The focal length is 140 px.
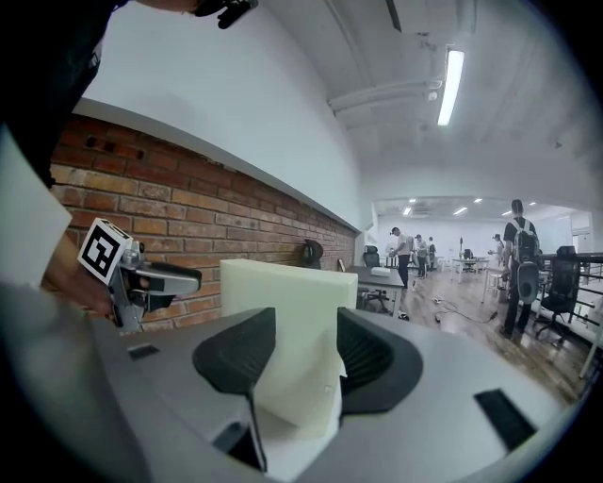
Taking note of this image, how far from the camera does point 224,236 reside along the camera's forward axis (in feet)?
1.91

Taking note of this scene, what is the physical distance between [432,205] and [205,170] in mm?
5604

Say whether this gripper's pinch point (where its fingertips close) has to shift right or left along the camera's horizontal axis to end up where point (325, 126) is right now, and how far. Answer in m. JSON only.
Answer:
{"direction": "right", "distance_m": 0.230}

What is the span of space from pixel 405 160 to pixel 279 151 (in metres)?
2.94

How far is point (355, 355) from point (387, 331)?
3.1 centimetres

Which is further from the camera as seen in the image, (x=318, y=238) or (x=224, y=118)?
(x=318, y=238)

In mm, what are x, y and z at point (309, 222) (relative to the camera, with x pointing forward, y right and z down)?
(1216, 54, -152)

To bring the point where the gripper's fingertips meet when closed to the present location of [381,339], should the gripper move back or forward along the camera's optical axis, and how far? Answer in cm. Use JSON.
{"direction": "back", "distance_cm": 4.7}

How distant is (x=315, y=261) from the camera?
3.343ft

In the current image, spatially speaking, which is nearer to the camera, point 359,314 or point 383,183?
point 359,314

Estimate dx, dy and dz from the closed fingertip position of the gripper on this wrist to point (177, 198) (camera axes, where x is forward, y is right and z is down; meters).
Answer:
(0.302, -0.447, -0.202)

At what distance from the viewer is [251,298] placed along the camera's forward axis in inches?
8.13

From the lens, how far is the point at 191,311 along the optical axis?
0.45m

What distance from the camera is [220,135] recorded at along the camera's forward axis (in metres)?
0.40

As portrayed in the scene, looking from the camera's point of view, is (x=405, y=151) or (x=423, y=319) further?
(x=405, y=151)

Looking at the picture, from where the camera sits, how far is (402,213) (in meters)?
4.48

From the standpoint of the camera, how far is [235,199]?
2.038ft

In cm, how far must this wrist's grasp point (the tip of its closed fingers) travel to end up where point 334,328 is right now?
8.0

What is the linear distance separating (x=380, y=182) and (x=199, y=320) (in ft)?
10.85

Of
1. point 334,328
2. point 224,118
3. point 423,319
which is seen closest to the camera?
point 334,328

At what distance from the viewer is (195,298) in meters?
0.47

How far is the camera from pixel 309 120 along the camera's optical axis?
0.94 m

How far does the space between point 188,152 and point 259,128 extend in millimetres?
325

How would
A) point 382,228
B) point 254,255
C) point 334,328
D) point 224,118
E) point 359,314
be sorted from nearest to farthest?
point 359,314
point 334,328
point 224,118
point 254,255
point 382,228

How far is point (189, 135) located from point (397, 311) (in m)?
1.91

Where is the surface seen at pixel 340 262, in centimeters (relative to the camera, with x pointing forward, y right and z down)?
(188.1, 50.4, 30.9)

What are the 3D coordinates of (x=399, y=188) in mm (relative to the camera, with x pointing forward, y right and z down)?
(2417, 1906, -1018)
